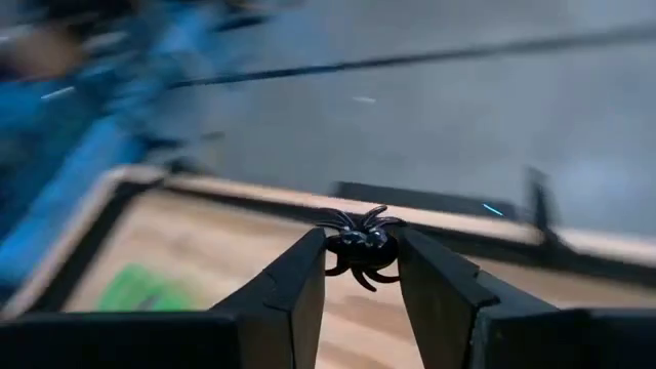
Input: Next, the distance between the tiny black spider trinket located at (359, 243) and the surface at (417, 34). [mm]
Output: ~2028 mm
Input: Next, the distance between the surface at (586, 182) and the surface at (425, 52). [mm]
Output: ~1023 mm
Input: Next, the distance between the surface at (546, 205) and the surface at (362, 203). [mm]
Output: ~193 mm
